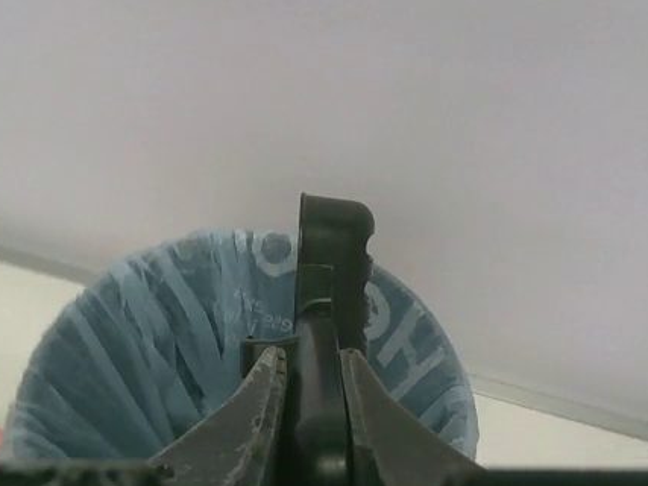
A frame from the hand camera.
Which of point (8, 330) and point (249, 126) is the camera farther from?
Point (8, 330) is further away.
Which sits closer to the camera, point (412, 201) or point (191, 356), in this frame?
Point (191, 356), I think.
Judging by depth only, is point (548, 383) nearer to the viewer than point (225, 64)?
Nope
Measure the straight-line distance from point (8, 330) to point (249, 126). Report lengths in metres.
About 0.381 m apart.
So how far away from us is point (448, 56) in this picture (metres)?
The depth is 0.441 m.
